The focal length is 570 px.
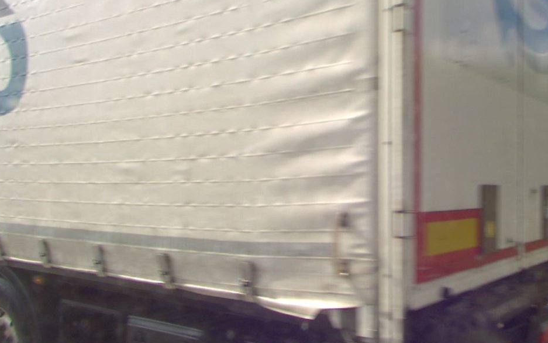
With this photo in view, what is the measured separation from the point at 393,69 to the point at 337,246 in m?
0.64

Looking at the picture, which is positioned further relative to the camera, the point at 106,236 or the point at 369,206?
the point at 106,236

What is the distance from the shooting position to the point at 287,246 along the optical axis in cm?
219

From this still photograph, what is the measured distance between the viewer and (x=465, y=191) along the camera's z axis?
6.38ft

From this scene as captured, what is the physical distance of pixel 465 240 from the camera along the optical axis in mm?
1916

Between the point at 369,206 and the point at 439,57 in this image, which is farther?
the point at 369,206

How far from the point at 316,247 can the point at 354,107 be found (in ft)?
1.73

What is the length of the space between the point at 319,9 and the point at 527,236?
126cm

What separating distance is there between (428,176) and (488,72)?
1.39 feet

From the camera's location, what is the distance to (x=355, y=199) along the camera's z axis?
2.08 metres

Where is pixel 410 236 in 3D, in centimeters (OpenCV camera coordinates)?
(47, 21, 192)

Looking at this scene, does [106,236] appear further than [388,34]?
Yes

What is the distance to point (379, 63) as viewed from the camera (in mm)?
2037

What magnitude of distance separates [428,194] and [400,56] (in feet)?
1.58

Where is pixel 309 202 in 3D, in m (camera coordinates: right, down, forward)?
(0.14, 0.12, 2.22)

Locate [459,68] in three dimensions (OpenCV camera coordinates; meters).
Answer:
(0.60, -0.32, 1.78)

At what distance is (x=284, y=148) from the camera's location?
2.32m

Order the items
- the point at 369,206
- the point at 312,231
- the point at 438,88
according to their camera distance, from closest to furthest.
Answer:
1. the point at 438,88
2. the point at 369,206
3. the point at 312,231

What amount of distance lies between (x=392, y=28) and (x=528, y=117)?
87 cm

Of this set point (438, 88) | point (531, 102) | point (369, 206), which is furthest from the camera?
point (531, 102)

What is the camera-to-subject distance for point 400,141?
197cm

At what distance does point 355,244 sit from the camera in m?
2.06

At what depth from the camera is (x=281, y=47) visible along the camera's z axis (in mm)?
2330
